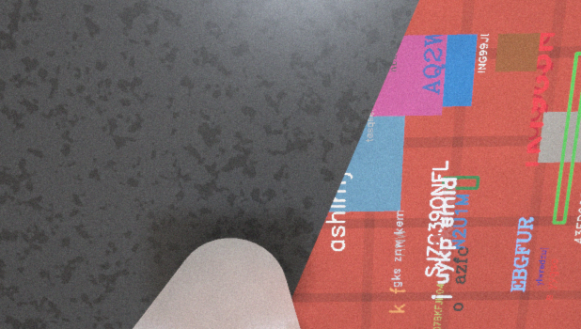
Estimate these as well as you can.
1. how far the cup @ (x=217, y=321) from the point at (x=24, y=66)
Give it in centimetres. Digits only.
14.0
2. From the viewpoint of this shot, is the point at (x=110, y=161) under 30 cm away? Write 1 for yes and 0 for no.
1
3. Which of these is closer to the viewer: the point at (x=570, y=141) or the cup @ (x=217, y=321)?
cup @ (x=217, y=321)
